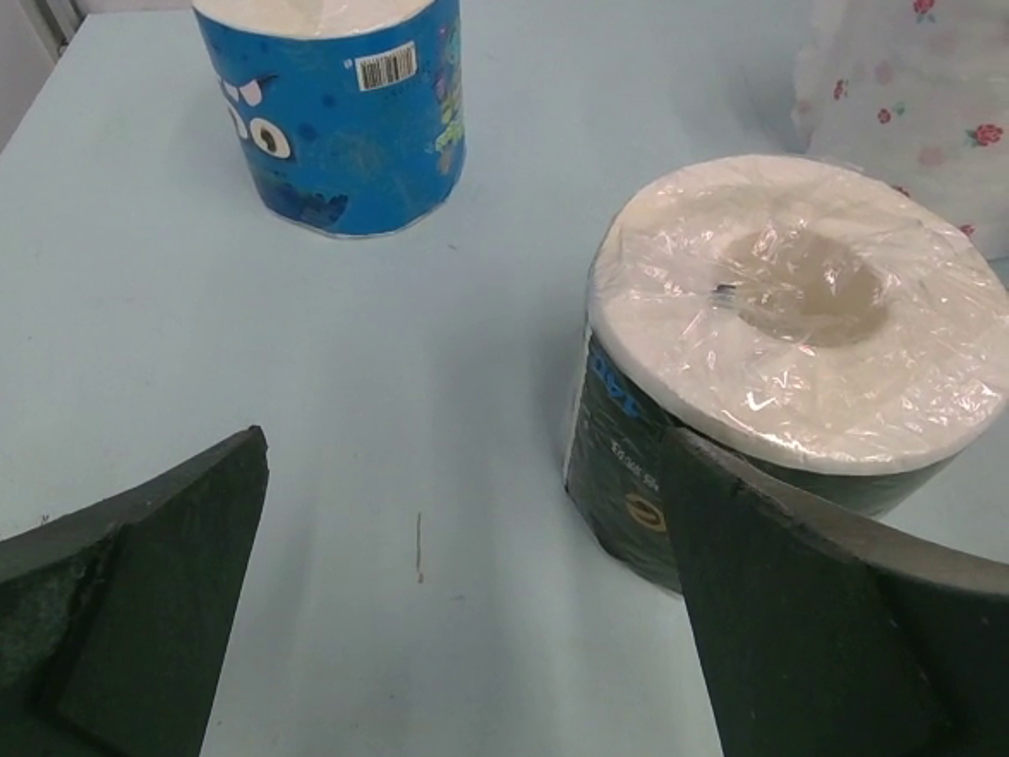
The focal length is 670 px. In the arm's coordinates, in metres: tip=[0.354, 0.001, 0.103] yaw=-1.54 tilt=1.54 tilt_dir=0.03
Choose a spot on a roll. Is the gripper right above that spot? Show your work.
Roll: at (332, 45)
Going straight down, the gripper lands at: (473, 589)
Offset right in the image ~ -0.046 m
Offset up in the image ~ 0.164 m
Image right, in the arm's axes = (cos(yaw), sin(yaw)) = (cos(-1.54), sin(-1.54)) = (0.031, -1.000)
Image up, in the arm's axes = (-sin(yaw), cos(yaw)) = (1.000, 0.031)
Move = offset right * image right + offset up * image up = -0.046 * (0.031, -1.000) + 0.164 * (1.000, 0.031) = (0.163, 0.051) m
Goal = tip + move = (0.354, 0.001) + (0.163, 0.051) = (0.517, 0.052) m
Distance to move = sqrt(0.163**2 + 0.051**2) = 0.171 m
Lined up (within 0.02 m)? 0.171 >= 0.02, so no
